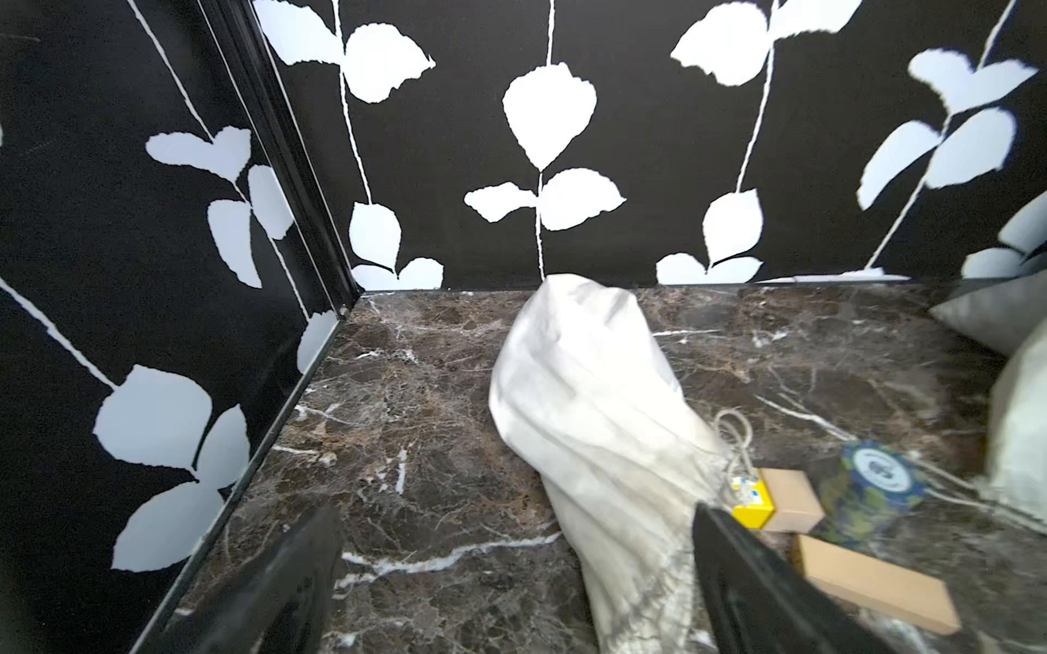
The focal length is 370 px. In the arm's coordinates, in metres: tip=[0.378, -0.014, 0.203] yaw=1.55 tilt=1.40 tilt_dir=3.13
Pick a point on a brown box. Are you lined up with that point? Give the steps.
Brown box: pixel (910, 595)
Going straight down, the gripper lands: below the picture
Offset right in the picture ≈ 0.229 m
Offset up in the picture ≈ 0.036 m
Picture right, in the arm's axes = (cos(yaw), sin(yaw)) = (cos(1.55), sin(1.55)) = (0.021, 1.000)
Picture up, in the arm's axes = (-sin(yaw), cos(yaw)) = (-1.000, 0.021)
Move = offset right * picture right + offset up * picture up = 0.229 * (0.021, 1.000) + 0.036 * (-1.000, 0.021) = (-0.031, 0.230) m
Goal = tip + move = (0.378, -0.014) + (-0.031, 0.230) = (0.347, 0.216) m
Length of the move = sqrt((-0.031)^2 + 0.230^2) = 0.232 m
Lined up (within 0.02 m)? 0.232 >= 0.02, so no
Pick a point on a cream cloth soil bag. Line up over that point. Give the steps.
Cream cloth soil bag: pixel (590, 412)
Going straight down, the gripper lands: below the picture
Offset right in the picture ≈ 0.048 m
Offset up in the picture ≈ 0.123 m
Picture right, in the arm's axes = (cos(yaw), sin(yaw)) = (cos(1.55), sin(1.55)) = (0.021, 1.000)
Picture up, in the arm's axes = (-sin(yaw), cos(yaw)) = (-1.000, 0.021)
Move = offset right * picture right + offset up * picture up = 0.048 * (0.021, 1.000) + 0.123 * (-1.000, 0.021) = (-0.122, 0.051) m
Goal = tip + move = (0.378, -0.014) + (-0.122, 0.051) = (0.256, 0.037) m
Length of the move = sqrt((-0.122)^2 + 0.051^2) = 0.132 m
Lined up before moving (within 0.02 m)? 0.132 >= 0.02, so no
